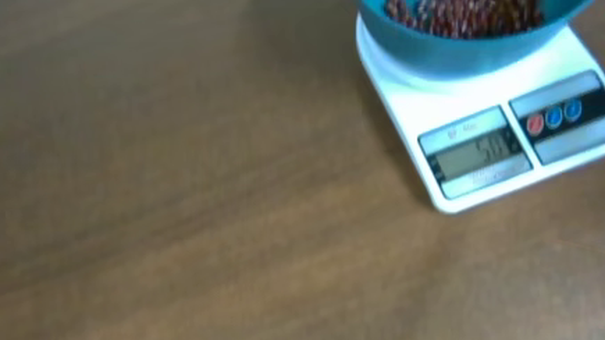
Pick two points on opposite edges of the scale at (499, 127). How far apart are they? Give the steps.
Real size ≈ 15.4 cm
Edge pixels: (393, 121), (584, 47)
Apparent size = √((584 − 393)² + (121 − 47)²) = 205 px
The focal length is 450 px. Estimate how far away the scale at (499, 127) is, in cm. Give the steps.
Depth = focal length × real size / apparent size = 450 × 15.4 / 205 = 33.8 cm
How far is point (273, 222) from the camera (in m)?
0.361
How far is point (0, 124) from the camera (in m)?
0.446
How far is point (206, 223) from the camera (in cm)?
37.1
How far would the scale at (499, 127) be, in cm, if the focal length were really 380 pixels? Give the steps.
Depth = focal length × real size / apparent size = 380 × 15.4 / 205 = 28.5 cm
